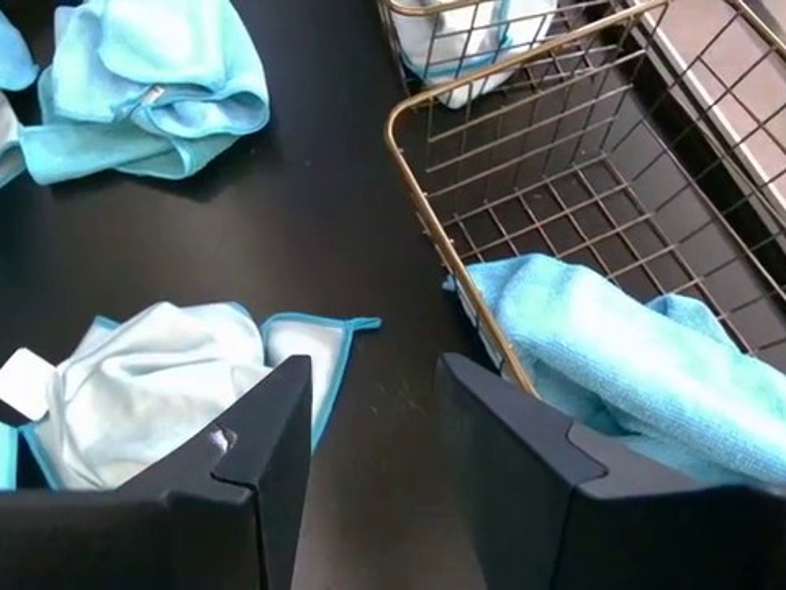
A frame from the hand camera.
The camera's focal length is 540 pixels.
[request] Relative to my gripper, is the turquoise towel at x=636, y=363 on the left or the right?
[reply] I'm going with right.
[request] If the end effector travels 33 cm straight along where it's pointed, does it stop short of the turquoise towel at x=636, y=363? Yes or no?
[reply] No.
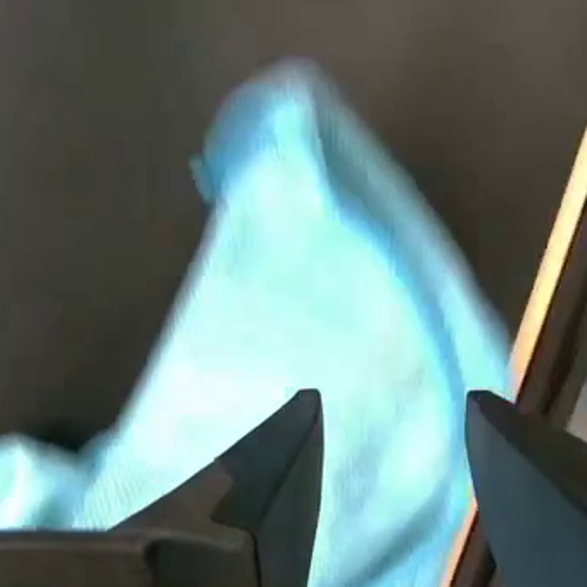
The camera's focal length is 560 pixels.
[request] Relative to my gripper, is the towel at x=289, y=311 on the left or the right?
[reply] I'm going with left.
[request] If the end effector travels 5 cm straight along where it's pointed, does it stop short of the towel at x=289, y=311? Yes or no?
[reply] Yes.
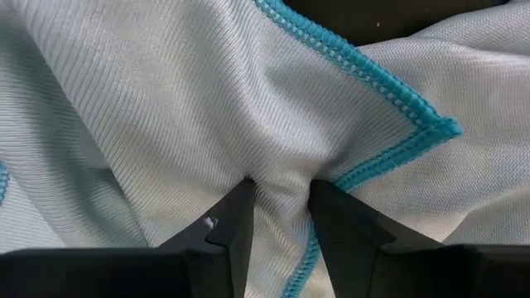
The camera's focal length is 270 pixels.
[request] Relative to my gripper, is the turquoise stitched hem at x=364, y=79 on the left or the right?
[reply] I'm going with right.
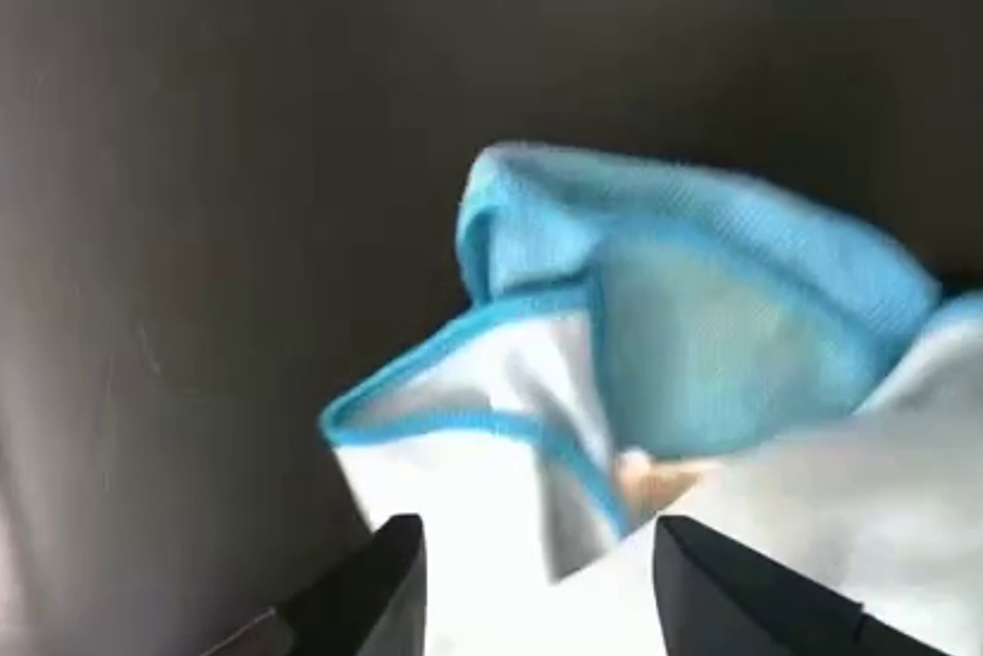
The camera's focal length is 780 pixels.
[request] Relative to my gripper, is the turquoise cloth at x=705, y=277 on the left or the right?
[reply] I'm going with right.
